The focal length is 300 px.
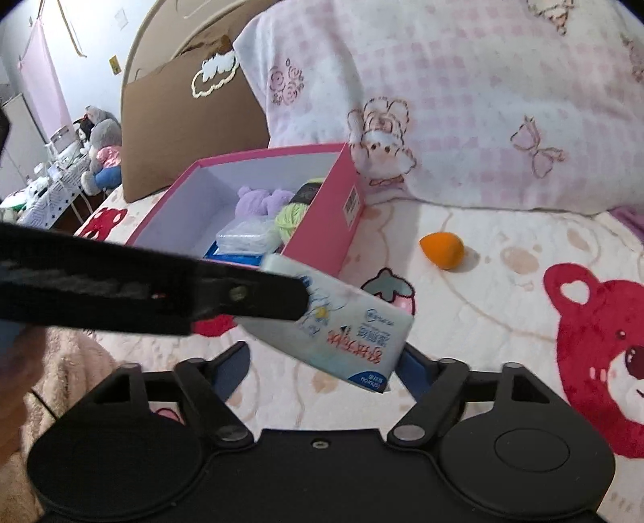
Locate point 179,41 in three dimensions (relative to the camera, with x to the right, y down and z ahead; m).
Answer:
(-0.369, -0.625, 0.536)

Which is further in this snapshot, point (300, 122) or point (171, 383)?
point (300, 122)

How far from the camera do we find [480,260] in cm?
30.3

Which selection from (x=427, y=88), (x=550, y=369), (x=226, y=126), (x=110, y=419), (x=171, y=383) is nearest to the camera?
(x=110, y=419)

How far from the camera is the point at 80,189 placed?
40.60 inches

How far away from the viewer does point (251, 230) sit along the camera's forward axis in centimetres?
38.4

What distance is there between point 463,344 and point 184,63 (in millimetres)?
770

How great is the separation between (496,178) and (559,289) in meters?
0.155

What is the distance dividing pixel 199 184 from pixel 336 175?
0.892ft

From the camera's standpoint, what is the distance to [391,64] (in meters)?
0.312

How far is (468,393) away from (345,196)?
296 millimetres

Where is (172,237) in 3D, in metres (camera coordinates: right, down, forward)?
(-0.236, -0.067, 0.437)

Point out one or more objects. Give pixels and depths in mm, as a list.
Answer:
- box (323, 225): 304 mm
- pack (353, 330): 118 mm
- brown pillow (182, 121): 555 mm

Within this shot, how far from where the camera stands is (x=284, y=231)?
345mm

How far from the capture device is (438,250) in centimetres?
30.0

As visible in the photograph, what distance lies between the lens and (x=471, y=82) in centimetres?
28.3

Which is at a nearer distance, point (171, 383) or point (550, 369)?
point (171, 383)

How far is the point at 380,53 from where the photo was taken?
12.23 inches
